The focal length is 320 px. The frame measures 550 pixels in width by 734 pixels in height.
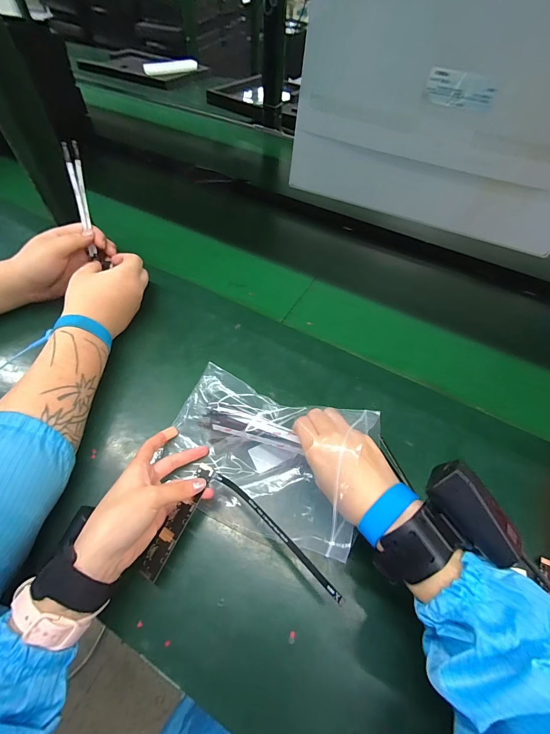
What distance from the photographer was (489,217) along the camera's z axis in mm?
519

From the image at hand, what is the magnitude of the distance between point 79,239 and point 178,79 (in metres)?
1.11

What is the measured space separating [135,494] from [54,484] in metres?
0.11

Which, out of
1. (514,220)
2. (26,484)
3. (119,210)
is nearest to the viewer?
(26,484)

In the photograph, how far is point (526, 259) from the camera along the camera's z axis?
1.07 meters

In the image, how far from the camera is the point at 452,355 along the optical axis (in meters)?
0.49

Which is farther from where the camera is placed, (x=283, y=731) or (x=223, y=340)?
(x=223, y=340)

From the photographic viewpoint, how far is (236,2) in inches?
54.01

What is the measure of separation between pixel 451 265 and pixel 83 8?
7.145 ft

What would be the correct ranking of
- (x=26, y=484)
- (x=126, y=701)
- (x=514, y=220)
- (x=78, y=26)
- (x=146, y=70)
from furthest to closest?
(x=78, y=26) > (x=146, y=70) > (x=126, y=701) > (x=514, y=220) > (x=26, y=484)

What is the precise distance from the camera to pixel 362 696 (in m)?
0.26

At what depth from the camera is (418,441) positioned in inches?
15.58

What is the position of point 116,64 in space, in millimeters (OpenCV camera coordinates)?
(-645, -1229, 1290)

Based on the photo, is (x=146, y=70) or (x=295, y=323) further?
(x=146, y=70)

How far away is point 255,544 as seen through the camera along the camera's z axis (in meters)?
0.32

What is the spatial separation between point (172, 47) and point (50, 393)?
176.6 centimetres

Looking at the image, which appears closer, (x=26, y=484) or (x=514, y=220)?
(x=26, y=484)

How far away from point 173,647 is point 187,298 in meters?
0.42

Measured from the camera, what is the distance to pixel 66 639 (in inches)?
9.15

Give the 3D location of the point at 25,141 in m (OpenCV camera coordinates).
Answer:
(-0.338, -0.305, 0.430)

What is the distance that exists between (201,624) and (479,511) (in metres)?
0.26

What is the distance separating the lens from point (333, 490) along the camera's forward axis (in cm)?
27.5

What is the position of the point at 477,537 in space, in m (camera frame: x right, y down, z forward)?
(0.146, 0.123, 0.229)
